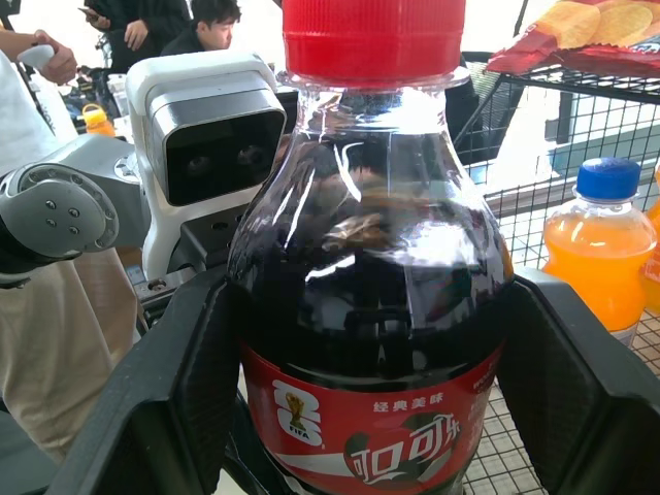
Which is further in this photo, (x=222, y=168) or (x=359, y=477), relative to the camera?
(x=222, y=168)

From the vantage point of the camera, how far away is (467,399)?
7.2 cm

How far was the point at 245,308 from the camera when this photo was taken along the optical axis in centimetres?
7.6

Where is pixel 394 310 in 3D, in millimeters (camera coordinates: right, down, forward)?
(11, 10, 66)

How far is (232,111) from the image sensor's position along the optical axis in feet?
0.385

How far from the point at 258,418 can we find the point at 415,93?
2.77 inches

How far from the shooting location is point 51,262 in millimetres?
251

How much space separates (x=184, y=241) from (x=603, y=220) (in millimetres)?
224

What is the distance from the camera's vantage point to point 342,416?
0.226ft

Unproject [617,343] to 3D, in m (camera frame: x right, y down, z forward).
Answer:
(0.046, 0.015, 0.064)

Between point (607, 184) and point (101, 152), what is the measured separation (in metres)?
0.280

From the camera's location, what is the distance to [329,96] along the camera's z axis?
6.7 centimetres

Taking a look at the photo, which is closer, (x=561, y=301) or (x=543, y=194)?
(x=561, y=301)

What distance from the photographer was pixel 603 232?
0.228 m

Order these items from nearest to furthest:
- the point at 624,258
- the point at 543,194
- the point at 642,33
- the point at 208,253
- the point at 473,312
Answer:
the point at 473,312, the point at 208,253, the point at 642,33, the point at 624,258, the point at 543,194

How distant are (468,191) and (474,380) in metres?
0.035

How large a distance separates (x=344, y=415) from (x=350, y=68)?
0.184ft

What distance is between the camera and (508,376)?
82 mm

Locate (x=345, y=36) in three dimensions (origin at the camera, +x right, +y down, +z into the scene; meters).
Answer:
(0.003, -0.031, 0.059)

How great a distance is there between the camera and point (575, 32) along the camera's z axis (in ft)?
0.666

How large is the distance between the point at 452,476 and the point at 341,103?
0.078 m

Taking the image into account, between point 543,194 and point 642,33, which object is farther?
point 543,194

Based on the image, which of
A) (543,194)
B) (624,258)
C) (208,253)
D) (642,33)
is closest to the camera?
(208,253)
